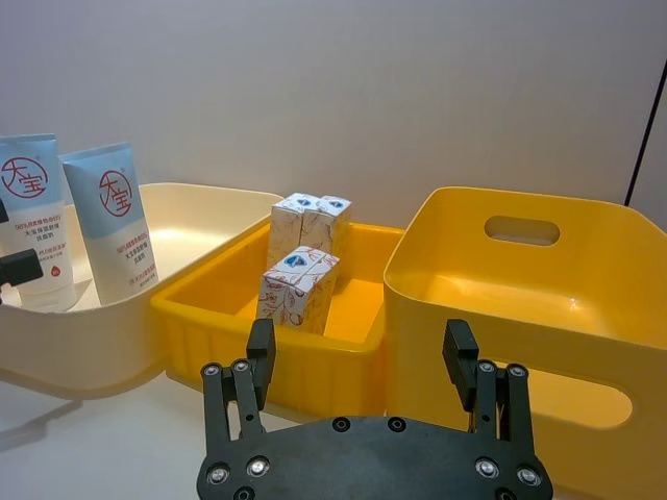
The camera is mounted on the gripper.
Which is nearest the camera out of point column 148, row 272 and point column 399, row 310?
Point column 399, row 310.
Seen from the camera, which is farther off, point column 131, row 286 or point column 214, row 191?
Point column 214, row 191.
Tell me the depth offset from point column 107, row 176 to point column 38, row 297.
84 mm.
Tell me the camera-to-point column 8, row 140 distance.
368 mm.
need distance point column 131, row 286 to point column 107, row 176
92 mm.
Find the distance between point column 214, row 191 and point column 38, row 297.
267 mm.
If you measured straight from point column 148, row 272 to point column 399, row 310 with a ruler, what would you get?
237 mm.
